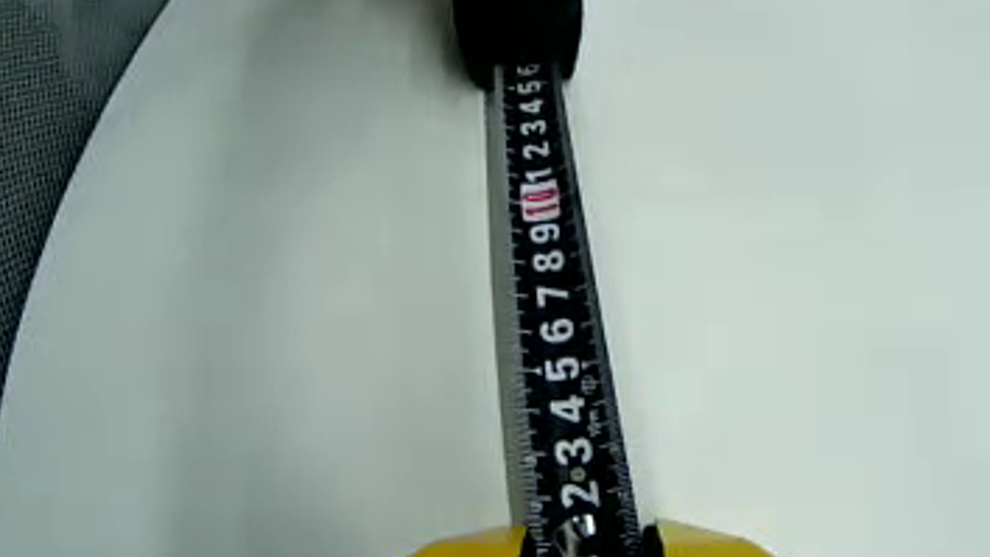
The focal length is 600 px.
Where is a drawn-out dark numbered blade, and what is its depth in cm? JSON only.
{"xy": [566, 438], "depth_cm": 13.0}
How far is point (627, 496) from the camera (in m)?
0.122
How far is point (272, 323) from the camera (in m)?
0.154
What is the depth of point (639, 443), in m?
0.135
